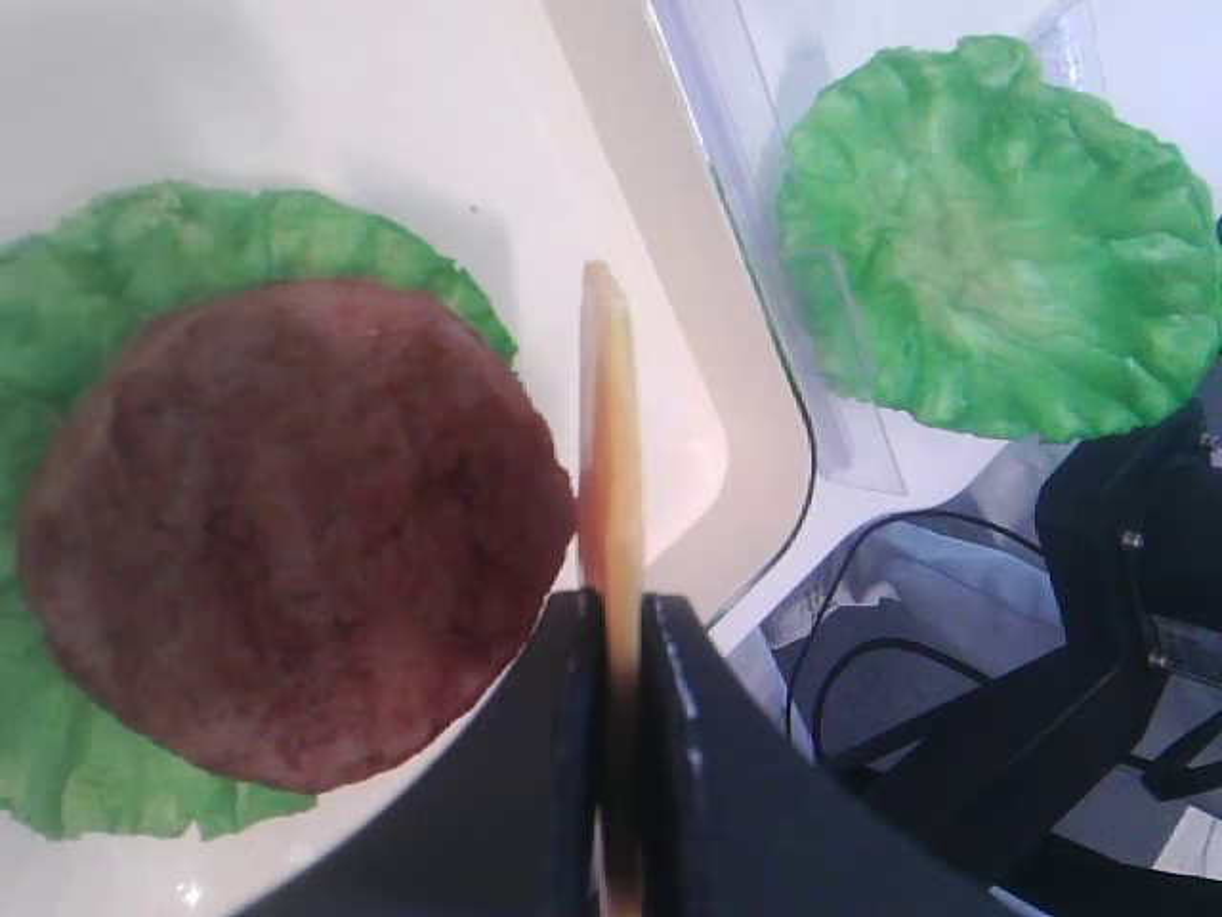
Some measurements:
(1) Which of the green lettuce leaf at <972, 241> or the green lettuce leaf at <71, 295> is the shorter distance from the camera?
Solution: green lettuce leaf at <71, 295>
